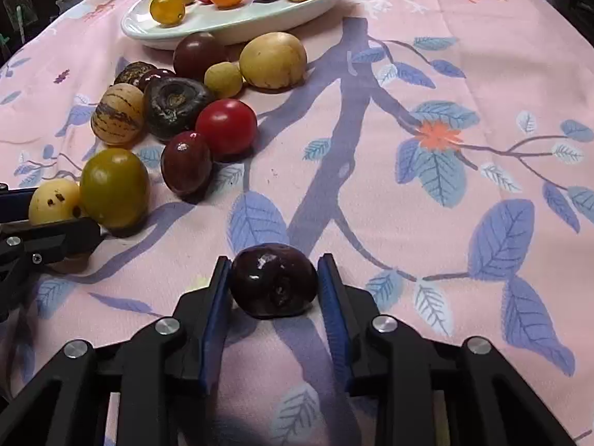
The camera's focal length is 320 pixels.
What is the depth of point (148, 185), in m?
0.156
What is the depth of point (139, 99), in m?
0.183
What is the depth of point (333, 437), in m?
0.071
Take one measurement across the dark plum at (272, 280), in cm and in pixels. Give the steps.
Real span ≈ 2.7 cm
Edges: (268, 243), (278, 318)
Span in pixels = √((278 − 268)² + (318 − 243)²) = 76 px
